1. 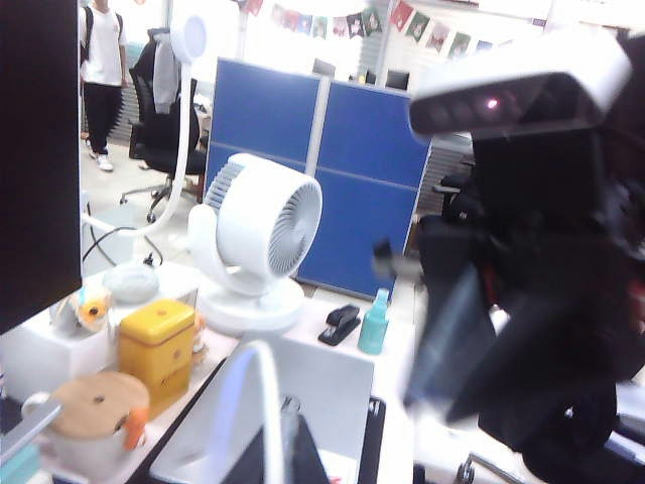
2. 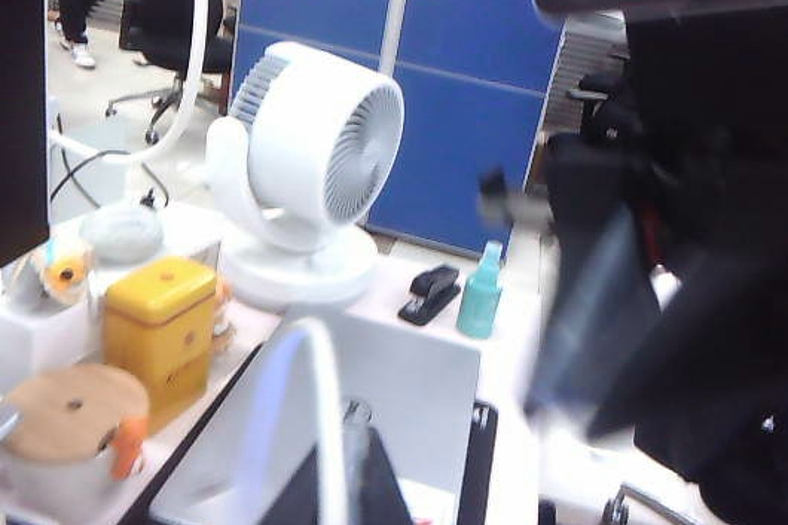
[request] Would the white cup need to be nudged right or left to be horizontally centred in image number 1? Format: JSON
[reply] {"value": "right"}
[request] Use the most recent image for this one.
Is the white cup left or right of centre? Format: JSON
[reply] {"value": "left"}
